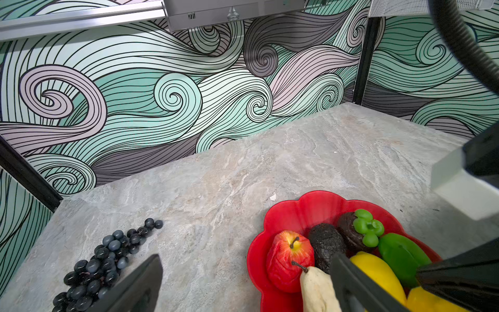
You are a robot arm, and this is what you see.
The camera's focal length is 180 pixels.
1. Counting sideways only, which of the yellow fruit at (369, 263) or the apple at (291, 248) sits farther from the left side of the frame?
The yellow fruit.
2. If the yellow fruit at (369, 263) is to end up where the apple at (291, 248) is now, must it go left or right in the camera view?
Left.
